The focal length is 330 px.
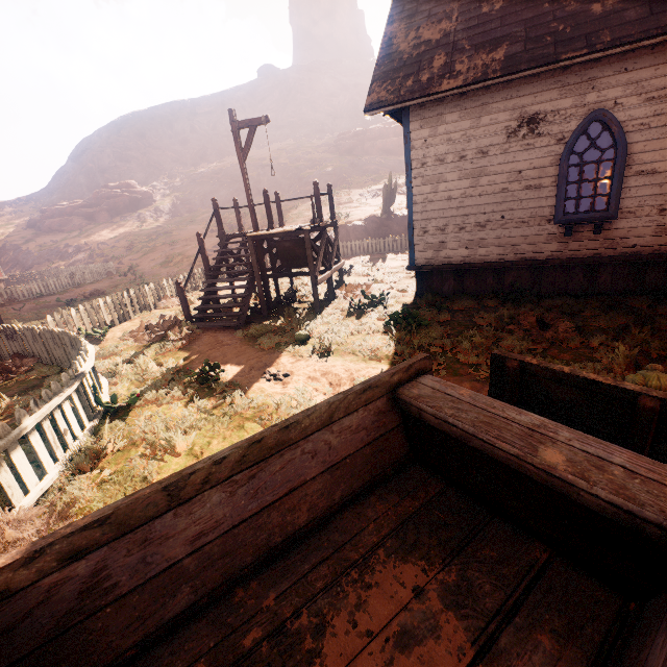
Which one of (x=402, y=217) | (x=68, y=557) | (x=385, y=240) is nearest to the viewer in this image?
(x=68, y=557)

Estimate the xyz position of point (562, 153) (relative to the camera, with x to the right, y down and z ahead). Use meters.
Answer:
(5.06, -3.98, 7.38)

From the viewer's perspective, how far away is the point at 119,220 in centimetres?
4300

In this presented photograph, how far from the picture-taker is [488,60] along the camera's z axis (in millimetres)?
7285

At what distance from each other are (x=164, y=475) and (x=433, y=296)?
8064mm

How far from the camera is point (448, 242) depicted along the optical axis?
29.6 feet

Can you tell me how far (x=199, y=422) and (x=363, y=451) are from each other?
3464 mm

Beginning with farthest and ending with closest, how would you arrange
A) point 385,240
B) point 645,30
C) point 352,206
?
point 352,206 > point 385,240 > point 645,30

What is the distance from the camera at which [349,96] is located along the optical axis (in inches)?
2463

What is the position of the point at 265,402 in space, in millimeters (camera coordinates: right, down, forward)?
(-1087, 1104, 5312)

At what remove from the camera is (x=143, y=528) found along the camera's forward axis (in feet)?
4.95

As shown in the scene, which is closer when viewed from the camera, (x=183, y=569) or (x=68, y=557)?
(x=68, y=557)

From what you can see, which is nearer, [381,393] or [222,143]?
[381,393]

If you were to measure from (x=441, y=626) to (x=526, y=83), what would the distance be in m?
9.61

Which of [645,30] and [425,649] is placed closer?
[425,649]

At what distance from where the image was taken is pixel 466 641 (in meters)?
1.40

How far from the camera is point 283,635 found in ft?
4.92

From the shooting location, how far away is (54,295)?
21.3 metres

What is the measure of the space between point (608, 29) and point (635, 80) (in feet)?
3.61

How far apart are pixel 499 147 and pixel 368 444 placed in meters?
8.43

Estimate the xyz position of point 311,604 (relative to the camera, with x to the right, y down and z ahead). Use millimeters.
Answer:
(-108, 1305, 1604)

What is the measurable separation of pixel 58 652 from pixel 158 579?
394 mm

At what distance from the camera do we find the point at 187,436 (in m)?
4.75
